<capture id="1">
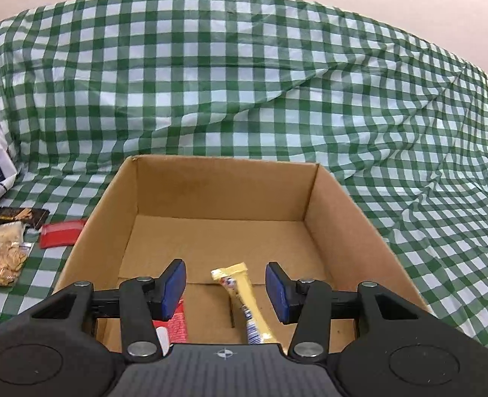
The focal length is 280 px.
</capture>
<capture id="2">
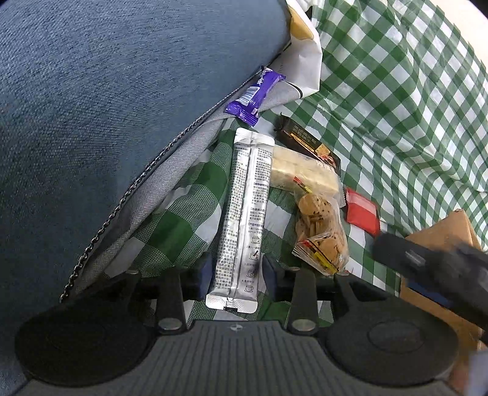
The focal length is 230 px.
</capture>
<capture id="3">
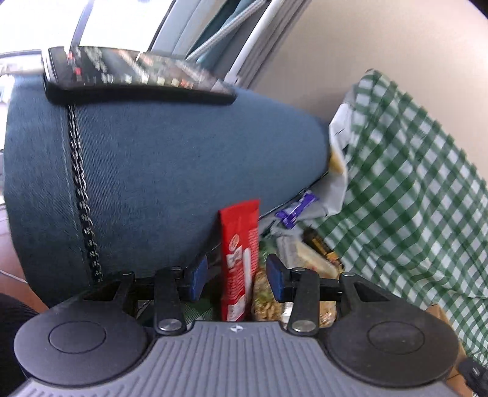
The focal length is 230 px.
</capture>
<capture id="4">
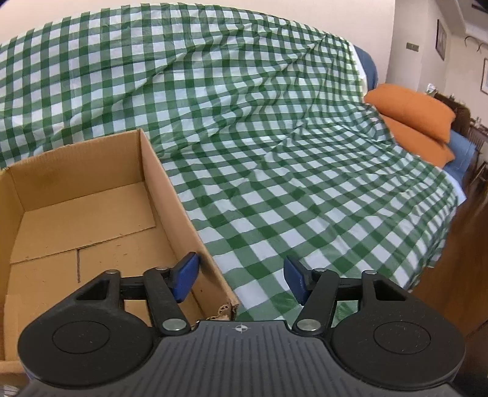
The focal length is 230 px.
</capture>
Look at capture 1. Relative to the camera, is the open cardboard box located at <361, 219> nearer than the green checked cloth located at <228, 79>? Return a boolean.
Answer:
true
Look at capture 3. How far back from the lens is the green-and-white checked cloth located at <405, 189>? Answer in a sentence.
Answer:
Judging by eye, the green-and-white checked cloth located at <405, 189> is 0.459 meters from the camera.
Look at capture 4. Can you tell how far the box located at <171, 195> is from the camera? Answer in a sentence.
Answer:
Along the camera's viewing axis, the box located at <171, 195> is 0.210 meters out.
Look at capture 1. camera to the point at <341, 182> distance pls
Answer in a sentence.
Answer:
From where the picture was taken, the point at <341, 182> is about 0.620 meters away.
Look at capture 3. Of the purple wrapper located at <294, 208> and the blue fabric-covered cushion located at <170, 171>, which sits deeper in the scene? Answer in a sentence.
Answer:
Checking the purple wrapper located at <294, 208> against the blue fabric-covered cushion located at <170, 171>, the farther from the camera turns out to be the purple wrapper.
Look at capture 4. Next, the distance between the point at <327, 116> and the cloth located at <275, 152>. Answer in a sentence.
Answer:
The point at <327, 116> and the cloth located at <275, 152> are 0.444 meters apart.
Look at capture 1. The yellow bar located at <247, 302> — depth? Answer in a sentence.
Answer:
The yellow bar located at <247, 302> lies at roughly 0.259 meters from the camera.
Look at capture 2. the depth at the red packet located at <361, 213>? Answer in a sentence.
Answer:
The distance between the lens and the red packet located at <361, 213> is 0.279 meters.
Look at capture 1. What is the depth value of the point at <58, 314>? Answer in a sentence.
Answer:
Seen from the camera, the point at <58, 314> lies at a depth of 0.069 meters.
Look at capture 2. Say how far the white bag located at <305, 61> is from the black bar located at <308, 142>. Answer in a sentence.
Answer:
The Euclidean distance from the white bag located at <305, 61> to the black bar located at <308, 142> measures 0.131 meters.
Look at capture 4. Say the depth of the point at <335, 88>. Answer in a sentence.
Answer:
Looking through the camera, the point at <335, 88> is about 0.864 meters away.
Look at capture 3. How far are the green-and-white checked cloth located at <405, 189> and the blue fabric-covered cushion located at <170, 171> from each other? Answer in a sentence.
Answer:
The actual distance between the green-and-white checked cloth located at <405, 189> and the blue fabric-covered cushion located at <170, 171> is close to 0.565 meters.
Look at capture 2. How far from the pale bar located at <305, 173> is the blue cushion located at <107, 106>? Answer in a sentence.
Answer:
The vector from the blue cushion located at <107, 106> to the pale bar located at <305, 173> has a length of 0.200 meters.
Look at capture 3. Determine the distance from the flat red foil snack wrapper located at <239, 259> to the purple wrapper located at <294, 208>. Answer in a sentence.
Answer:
As the crow flies, the flat red foil snack wrapper located at <239, 259> to the purple wrapper located at <294, 208> is 0.223 meters.
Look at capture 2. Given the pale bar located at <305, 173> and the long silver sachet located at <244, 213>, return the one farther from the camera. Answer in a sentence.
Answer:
Out of the pale bar located at <305, 173> and the long silver sachet located at <244, 213>, the one further from the camera is the pale bar.
